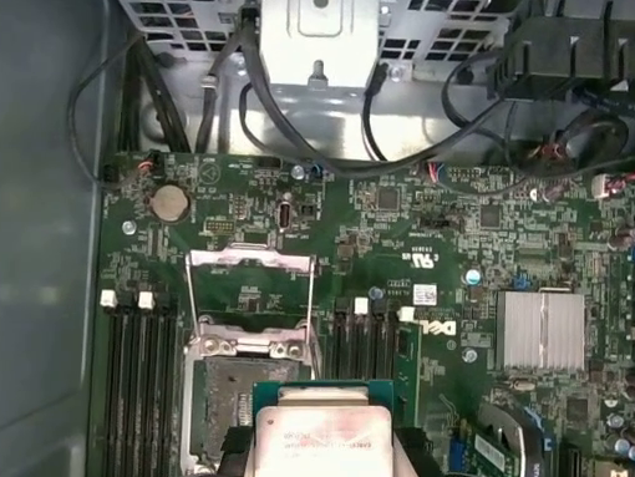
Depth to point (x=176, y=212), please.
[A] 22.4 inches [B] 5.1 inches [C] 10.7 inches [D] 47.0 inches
[C]
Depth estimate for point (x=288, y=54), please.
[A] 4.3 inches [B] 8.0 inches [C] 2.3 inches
[B]
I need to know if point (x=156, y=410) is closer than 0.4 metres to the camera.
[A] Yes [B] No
[A]
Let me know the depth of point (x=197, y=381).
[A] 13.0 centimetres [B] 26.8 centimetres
[B]
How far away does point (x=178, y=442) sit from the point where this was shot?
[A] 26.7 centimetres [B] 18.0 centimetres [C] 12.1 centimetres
[A]
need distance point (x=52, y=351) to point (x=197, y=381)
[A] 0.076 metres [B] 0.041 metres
[A]
